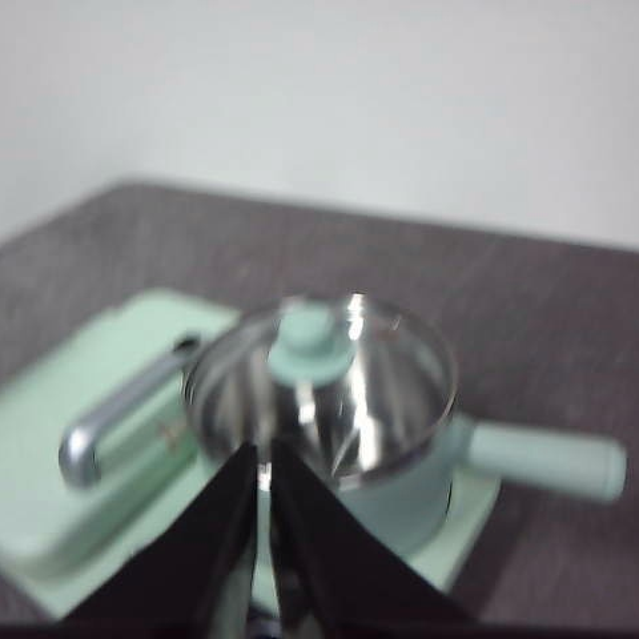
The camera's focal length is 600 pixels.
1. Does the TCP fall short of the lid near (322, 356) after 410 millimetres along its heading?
No
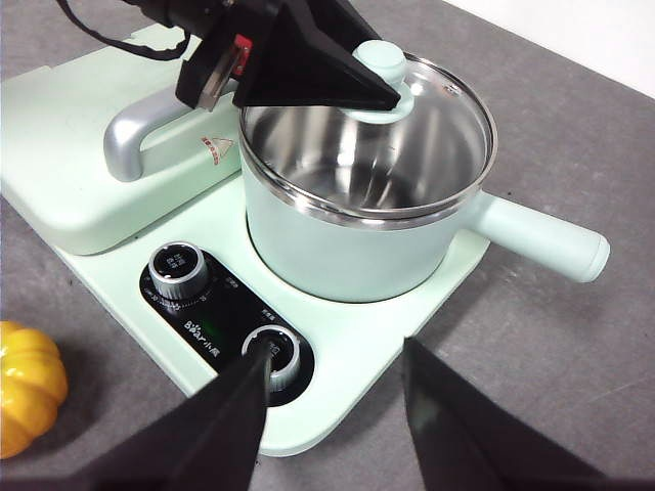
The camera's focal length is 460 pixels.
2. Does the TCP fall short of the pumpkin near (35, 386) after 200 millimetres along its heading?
No
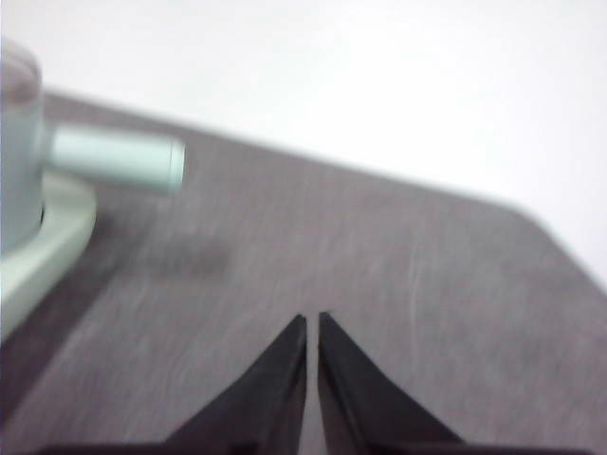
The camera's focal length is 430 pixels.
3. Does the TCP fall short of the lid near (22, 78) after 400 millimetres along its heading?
No
